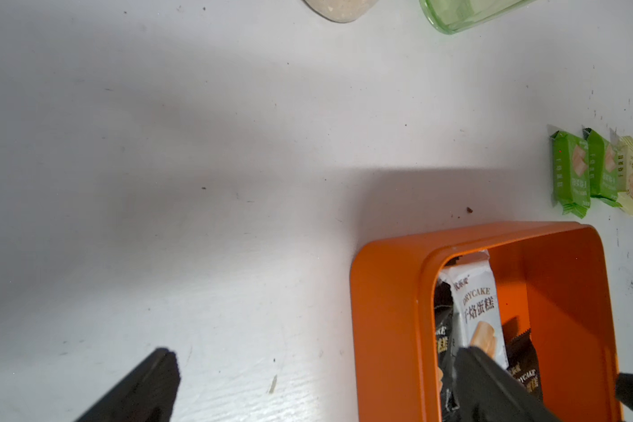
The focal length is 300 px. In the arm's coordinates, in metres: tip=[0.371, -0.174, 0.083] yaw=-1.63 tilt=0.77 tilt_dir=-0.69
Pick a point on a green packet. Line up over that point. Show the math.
Green packet: pixel (600, 149)
Spot straight below the gripper: (251, 309)
Offset right in the image: about 0.393 m
Offset up in the image: about 0.121 m
Image right, in the arm's axes = (cos(yaw), sin(yaw)) = (cos(-1.63), sin(-1.63)) = (-0.059, -0.998)
Image up, in the arm's axes = (-sin(yaw), cos(yaw)) = (0.998, -0.059)
Move = offset right * image right + offset up * image up = 0.393 * (-0.059, -0.998) + 0.121 * (0.998, -0.059) = (0.098, -0.399) m
Target = tip + move = (0.371, -0.174) + (0.098, -0.399) = (0.469, -0.573) m
Distance to move = sqrt(0.098^2 + (-0.399)^2) = 0.411 m
Already lined up (within 0.02 m)? 0.411 >= 0.02, so no
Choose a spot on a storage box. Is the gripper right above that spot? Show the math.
Storage box: pixel (546, 258)
Spot straight below the gripper: (251, 309)
Offset right in the image: about 0.243 m
Offset up in the image: about 0.015 m
Image right, in the arm's axes = (cos(yaw), sin(yaw)) = (cos(-1.63), sin(-1.63)) = (-0.059, -0.998)
Image up, in the arm's axes = (-sin(yaw), cos(yaw)) = (0.998, -0.059)
Move = offset right * image right + offset up * image up = 0.243 * (-0.059, -0.998) + 0.015 * (0.998, -0.059) = (0.001, -0.243) m
Target = tip + move = (0.371, -0.174) + (0.001, -0.243) = (0.372, -0.417) m
Distance to move = sqrt(0.001^2 + (-0.243)^2) = 0.243 m
Lined up (within 0.02 m)? 0.243 >= 0.02, so no
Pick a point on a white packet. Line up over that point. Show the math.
White packet: pixel (469, 276)
Spot straight below the gripper: (251, 309)
Offset right in the image: about 0.124 m
Offset up in the image: about 0.011 m
Image right, in the arm's axes = (cos(yaw), sin(yaw)) = (cos(-1.63), sin(-1.63)) = (-0.059, -0.998)
Image up, in the arm's axes = (-sin(yaw), cos(yaw)) = (0.998, -0.059)
Move = offset right * image right + offset up * image up = 0.124 * (-0.059, -0.998) + 0.011 * (0.998, -0.059) = (0.004, -0.124) m
Target = tip + move = (0.371, -0.174) + (0.004, -0.124) = (0.375, -0.298) m
Distance to move = sqrt(0.004^2 + (-0.124)^2) = 0.124 m
Already lined up (within 0.02 m)? 0.124 >= 0.02, so no
